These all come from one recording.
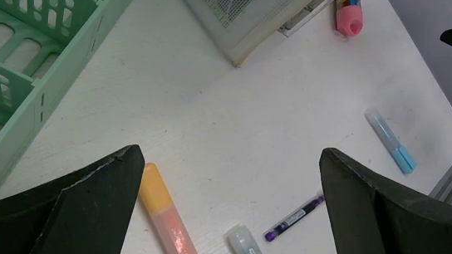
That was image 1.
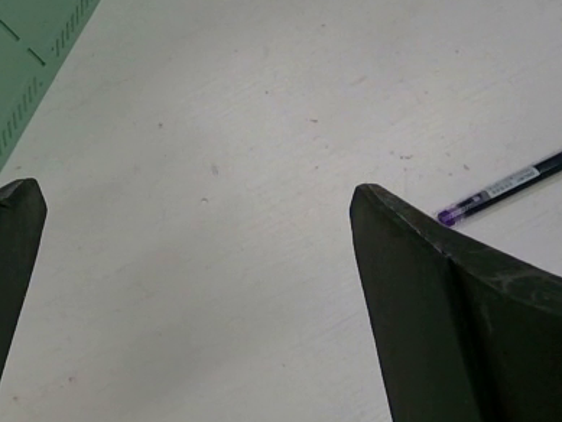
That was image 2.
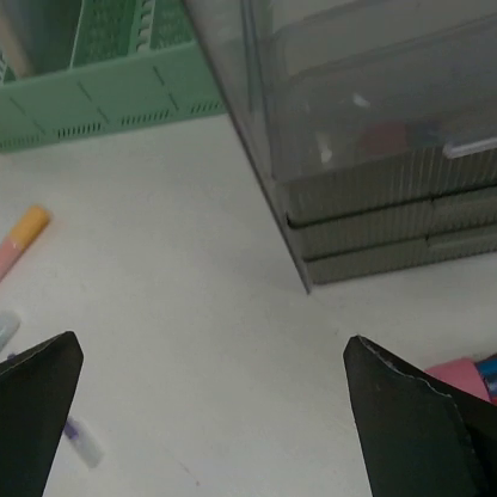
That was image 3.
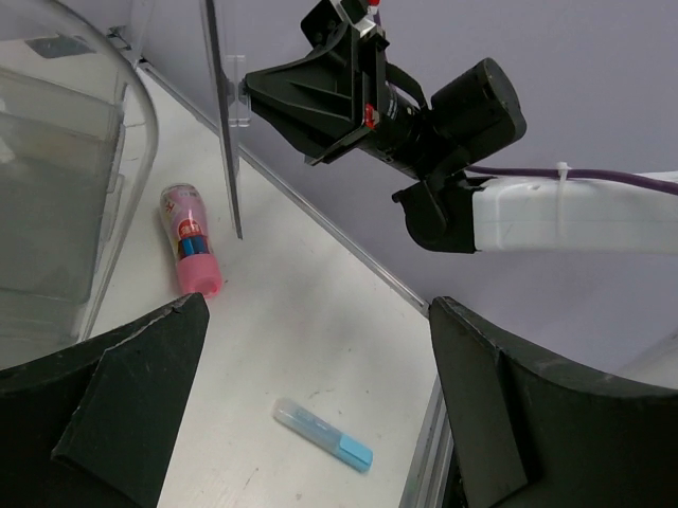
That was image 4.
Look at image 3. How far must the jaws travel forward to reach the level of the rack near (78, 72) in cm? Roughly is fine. 35 centimetres along the approach axis.
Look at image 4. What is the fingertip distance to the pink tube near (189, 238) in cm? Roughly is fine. I estimate 32 centimetres.
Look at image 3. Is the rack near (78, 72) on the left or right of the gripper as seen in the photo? Hmm, left.
